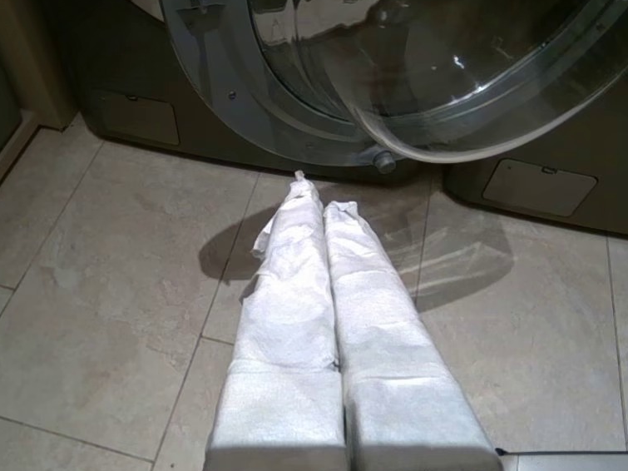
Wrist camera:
(1) What distance separates the spot at (3, 357) from the camera? Roughly is fine.
Solution: 89 centimetres
(2) Which of these is closer to the viewer: the spot at (7, 211) or the spot at (111, 440)?
Solution: the spot at (111, 440)
(3) Kindly provide the distance between the spot at (460, 355) and the spot at (7, 211). Roughly is fine.
Solution: 92 centimetres
(4) what depth is the spot at (605, 345) at
Roughly is fine.
Solution: 97 centimetres
(5) Estimate how far from the lens the spot at (480, 196) is. Roughly is fine.
Solution: 109 centimetres
(6) How far off is the spot at (460, 355) from whoever took this picture? Roughly is fine.
Solution: 95 centimetres
(7) The spot at (573, 215) — depth? Roughly is fine.
Solution: 107 centimetres
